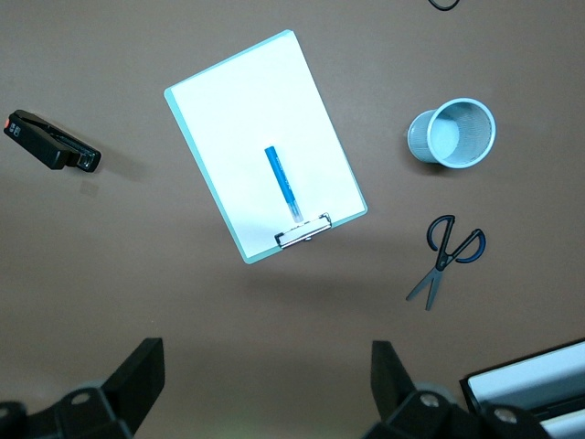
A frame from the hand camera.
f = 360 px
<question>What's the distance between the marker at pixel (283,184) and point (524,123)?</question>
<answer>387 millimeters</answer>
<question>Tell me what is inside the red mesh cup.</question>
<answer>The mesh cup is light blue, not red, and it looks empty.</answer>
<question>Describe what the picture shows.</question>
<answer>Seen from above between two black gripper fingers, a brownish-grey surface holds a black stapler, a clipboard with white paper and a blue pen on it, a light blue mesh cup, an open pair of scissors, and a partly visible black-edged object with pale panels.</answer>
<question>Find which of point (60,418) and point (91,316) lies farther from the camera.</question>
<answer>point (91,316)</answer>
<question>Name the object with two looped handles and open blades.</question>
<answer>A pair of scissors.</answer>
